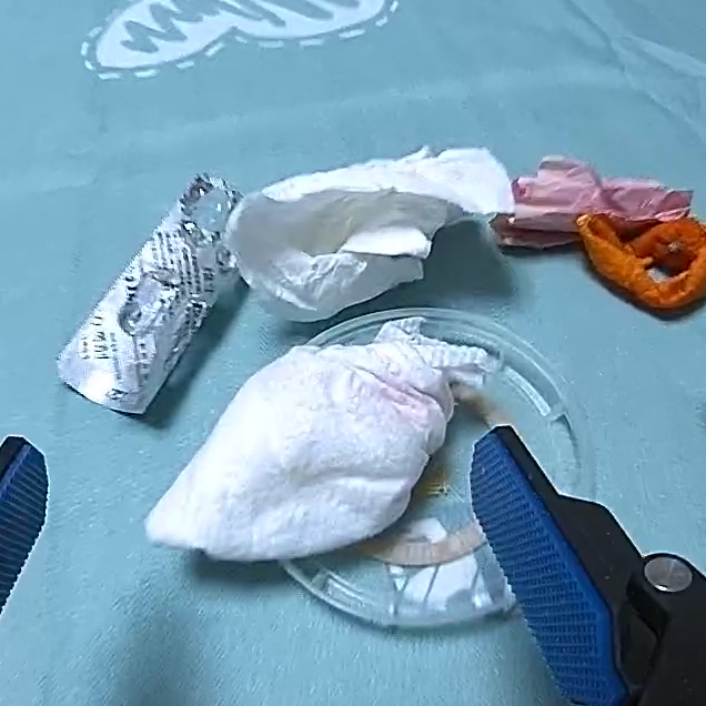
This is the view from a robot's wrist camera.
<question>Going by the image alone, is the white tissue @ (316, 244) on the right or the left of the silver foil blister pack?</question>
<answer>right</answer>
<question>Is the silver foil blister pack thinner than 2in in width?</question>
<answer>yes</answer>
